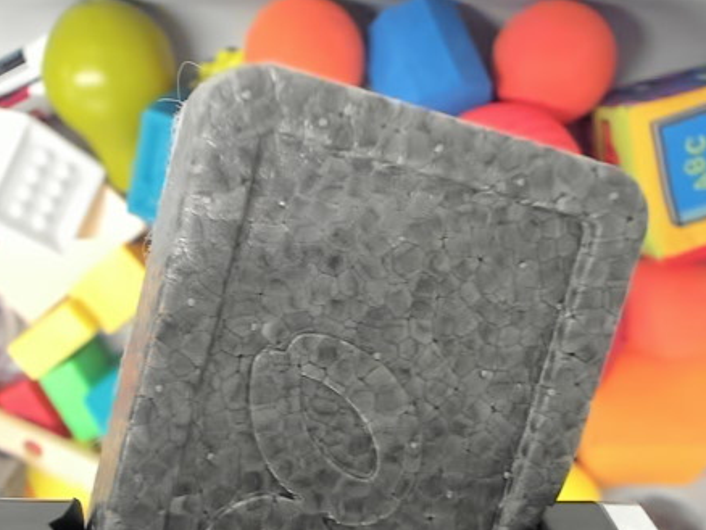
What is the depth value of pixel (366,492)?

Pixel (366,492) sits about 10.4cm away.

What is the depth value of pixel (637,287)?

Pixel (637,287) sits about 44.5cm away.

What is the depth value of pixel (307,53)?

Pixel (307,53) sits about 38.7cm away.

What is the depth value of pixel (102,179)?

Pixel (102,179) sits about 44.0cm away.

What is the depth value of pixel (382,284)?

Pixel (382,284) sits about 9.9cm away.

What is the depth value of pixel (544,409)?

Pixel (544,409) sits about 10.6cm away.

